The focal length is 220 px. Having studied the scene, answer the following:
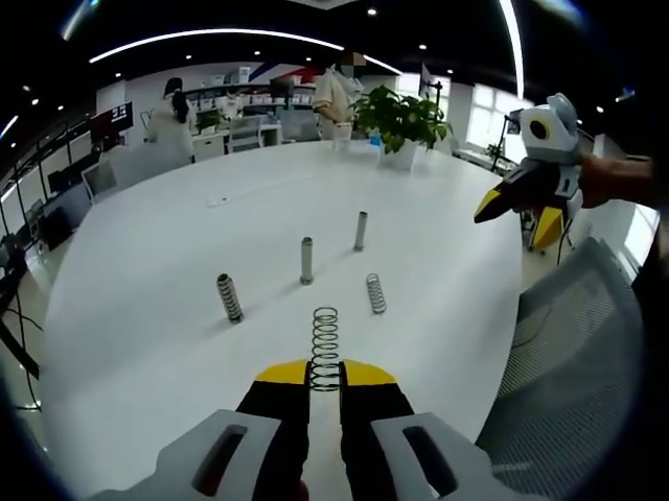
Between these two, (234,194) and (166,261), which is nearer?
(166,261)

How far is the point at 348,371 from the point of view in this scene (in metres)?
0.093

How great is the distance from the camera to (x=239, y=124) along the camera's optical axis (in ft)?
7.623

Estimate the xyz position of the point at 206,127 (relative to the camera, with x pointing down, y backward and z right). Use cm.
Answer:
(-205.0, -256.9, -189.4)

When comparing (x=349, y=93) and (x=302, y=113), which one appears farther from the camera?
(x=302, y=113)

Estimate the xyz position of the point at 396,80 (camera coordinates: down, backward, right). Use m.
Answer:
(-4.874, -4.305, 1.822)

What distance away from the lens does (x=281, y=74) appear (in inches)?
159.90

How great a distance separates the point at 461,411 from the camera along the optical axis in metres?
0.140

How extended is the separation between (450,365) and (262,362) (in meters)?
0.182

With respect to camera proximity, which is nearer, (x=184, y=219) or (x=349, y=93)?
(x=184, y=219)

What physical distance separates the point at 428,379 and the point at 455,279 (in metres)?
0.169

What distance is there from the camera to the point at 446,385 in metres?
0.163

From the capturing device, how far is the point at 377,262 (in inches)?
12.02

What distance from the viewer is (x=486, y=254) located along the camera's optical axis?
347 millimetres

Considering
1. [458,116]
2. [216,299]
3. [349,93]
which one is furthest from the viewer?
[458,116]

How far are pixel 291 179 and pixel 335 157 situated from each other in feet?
1.232

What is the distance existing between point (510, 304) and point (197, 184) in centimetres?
81.6

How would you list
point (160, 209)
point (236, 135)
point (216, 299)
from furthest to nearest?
point (236, 135) → point (160, 209) → point (216, 299)

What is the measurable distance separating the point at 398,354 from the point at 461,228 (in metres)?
0.360

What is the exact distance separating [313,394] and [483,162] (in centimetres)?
361.6

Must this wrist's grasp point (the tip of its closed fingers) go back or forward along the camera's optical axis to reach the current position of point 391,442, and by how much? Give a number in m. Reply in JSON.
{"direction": "back", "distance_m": 0.071}

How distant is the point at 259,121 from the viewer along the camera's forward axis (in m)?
2.463

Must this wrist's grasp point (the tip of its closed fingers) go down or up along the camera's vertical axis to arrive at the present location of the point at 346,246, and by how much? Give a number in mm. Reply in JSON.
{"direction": "up", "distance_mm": 79}

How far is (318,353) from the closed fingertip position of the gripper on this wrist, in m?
0.083

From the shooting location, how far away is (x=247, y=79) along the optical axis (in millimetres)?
3648

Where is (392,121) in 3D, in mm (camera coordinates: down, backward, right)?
(-495, -651, 224)

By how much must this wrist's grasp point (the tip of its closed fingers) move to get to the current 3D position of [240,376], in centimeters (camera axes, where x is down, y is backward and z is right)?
(4.4, -5.0, -8.2)
